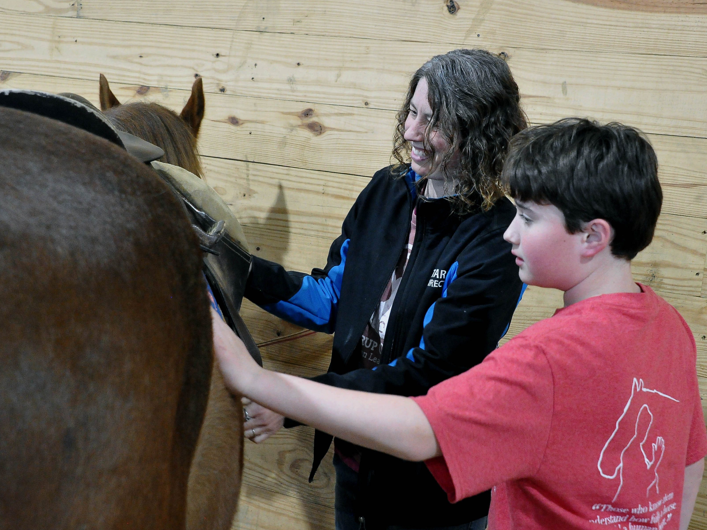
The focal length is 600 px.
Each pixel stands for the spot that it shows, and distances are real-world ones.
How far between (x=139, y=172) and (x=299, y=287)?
0.69m

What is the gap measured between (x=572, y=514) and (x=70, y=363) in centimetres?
55

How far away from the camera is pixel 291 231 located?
1570mm

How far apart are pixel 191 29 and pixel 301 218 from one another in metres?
0.60

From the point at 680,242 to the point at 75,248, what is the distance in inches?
48.1

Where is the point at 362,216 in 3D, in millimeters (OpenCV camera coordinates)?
(19, -102, 1245)

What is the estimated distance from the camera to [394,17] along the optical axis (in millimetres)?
1429

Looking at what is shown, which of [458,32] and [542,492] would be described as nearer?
[542,492]

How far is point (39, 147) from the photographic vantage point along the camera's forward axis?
513mm

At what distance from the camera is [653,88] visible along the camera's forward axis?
1.27 meters

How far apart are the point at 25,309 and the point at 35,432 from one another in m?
0.10

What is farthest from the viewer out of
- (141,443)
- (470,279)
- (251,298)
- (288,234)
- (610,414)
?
(288,234)

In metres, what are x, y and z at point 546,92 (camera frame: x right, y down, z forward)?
(0.43, -0.38, 1.34)

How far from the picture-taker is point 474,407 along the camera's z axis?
62 centimetres

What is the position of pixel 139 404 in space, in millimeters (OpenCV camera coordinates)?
(-187, 122, 516)

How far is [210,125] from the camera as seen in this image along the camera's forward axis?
1.62m

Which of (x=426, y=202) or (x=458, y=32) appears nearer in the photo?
(x=426, y=202)

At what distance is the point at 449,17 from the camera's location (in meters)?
1.38

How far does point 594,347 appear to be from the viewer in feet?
2.14

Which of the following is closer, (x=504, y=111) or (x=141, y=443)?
(x=141, y=443)

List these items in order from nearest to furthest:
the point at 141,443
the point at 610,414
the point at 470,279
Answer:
the point at 141,443 < the point at 610,414 < the point at 470,279

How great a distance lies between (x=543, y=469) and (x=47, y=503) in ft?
1.60

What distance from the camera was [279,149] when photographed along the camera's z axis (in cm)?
156
